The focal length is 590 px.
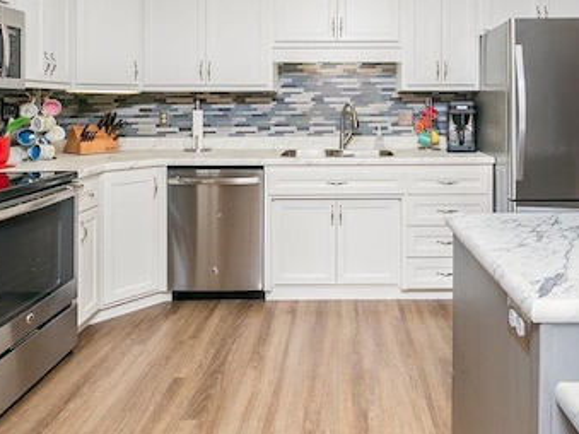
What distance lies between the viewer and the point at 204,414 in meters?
2.50

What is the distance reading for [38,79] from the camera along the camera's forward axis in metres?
3.44

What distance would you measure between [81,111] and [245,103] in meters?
1.20

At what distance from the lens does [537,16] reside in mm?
3960

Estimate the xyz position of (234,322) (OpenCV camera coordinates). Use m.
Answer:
(-0.31, 0.61, 3.58)

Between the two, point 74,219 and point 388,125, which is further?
point 388,125

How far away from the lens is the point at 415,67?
13.4 feet

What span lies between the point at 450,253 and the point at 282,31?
1.91m

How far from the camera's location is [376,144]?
4400 mm

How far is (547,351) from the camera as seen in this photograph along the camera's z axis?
3.39 ft

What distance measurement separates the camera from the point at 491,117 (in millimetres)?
3845

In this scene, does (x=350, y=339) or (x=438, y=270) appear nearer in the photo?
(x=350, y=339)

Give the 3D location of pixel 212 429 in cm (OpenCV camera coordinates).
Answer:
(-29, 81, 238)

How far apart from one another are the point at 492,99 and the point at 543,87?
1.50 ft

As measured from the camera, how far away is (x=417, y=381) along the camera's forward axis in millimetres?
2716

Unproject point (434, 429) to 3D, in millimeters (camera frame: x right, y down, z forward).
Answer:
(559, 807, 2297)

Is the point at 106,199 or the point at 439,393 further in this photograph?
the point at 106,199

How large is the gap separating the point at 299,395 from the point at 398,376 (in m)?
0.49

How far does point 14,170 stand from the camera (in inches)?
127

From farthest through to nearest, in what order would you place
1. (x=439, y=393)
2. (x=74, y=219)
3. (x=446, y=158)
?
(x=446, y=158)
(x=74, y=219)
(x=439, y=393)

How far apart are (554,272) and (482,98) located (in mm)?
3149

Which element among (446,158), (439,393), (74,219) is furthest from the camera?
(446,158)

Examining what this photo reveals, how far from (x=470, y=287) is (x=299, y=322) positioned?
2005 mm
